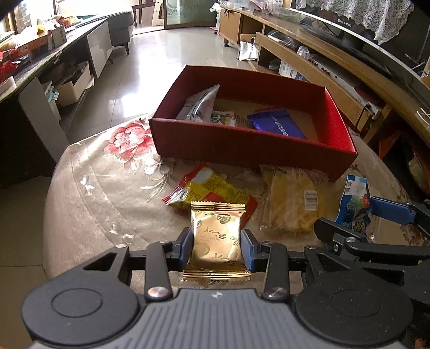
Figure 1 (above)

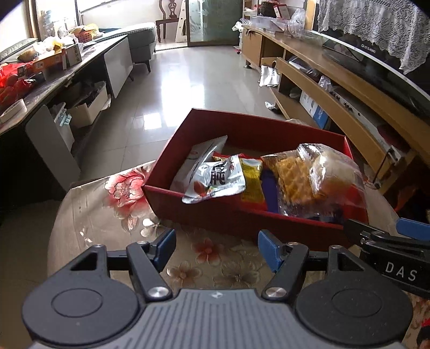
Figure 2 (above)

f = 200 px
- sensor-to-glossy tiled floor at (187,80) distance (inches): 48.2
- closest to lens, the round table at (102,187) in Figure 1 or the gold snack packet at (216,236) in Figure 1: gold snack packet
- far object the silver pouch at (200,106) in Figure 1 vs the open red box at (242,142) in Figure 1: silver pouch
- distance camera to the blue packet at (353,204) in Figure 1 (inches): 5.3
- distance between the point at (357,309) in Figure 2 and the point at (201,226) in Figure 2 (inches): 8.6
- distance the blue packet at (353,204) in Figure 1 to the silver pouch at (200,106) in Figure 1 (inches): 9.4
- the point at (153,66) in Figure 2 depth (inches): 58.2
